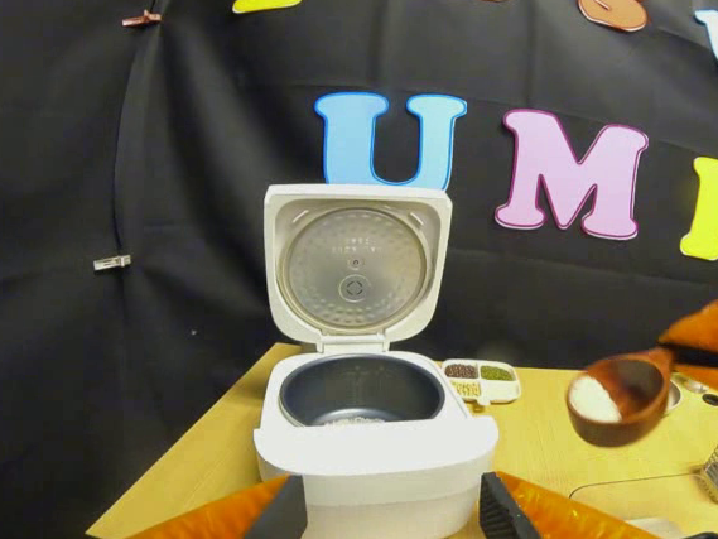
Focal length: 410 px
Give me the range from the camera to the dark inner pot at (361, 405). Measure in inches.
23.2 in
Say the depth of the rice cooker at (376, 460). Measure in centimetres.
30.3 cm
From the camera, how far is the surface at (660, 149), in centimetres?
71.8 cm
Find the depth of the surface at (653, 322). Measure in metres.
0.802 m
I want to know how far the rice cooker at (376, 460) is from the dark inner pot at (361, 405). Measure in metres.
0.292 m
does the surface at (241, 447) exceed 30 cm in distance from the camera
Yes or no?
yes
